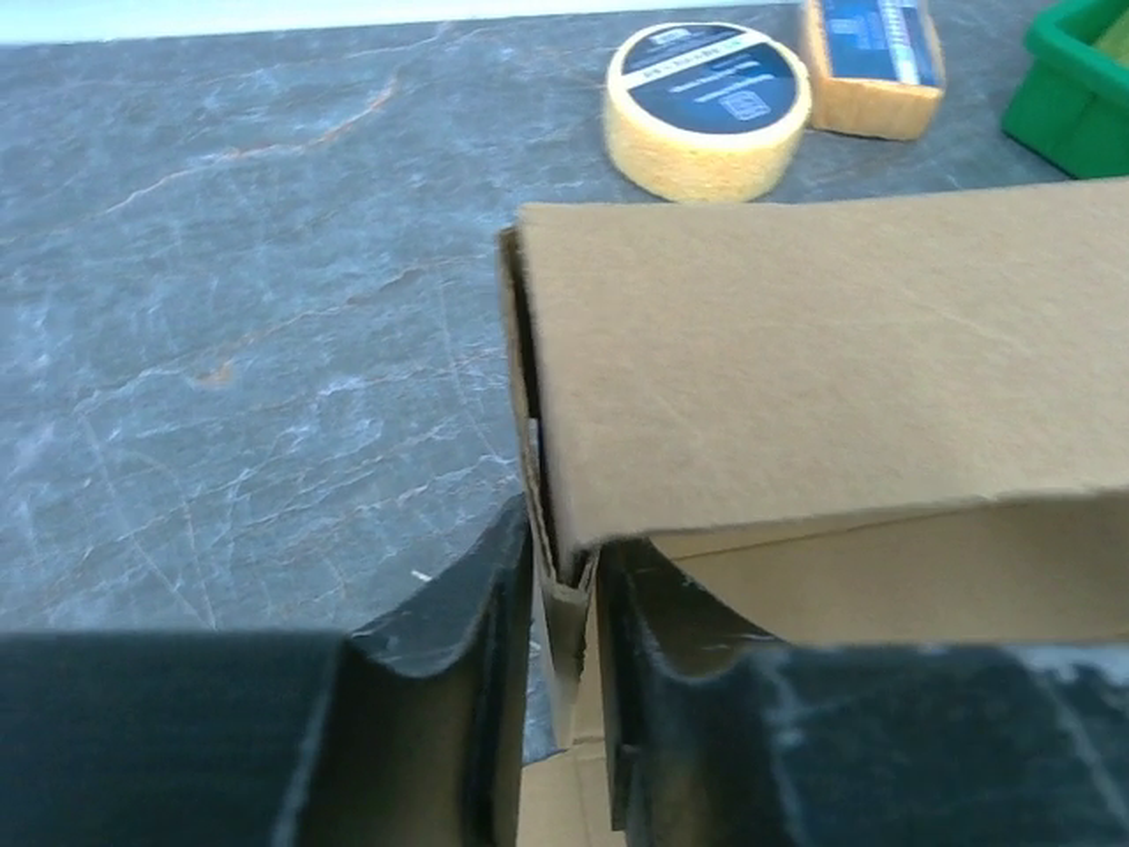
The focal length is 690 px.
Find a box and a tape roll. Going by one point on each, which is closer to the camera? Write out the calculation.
Box: pixel (856, 406), depth: about 11.0 cm
Tape roll: pixel (708, 101), depth: about 35.0 cm
Comparison: 11.0 < 35.0
Closer: box
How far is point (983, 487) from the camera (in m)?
0.102
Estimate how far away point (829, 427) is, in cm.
10.8
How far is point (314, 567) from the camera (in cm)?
26.7
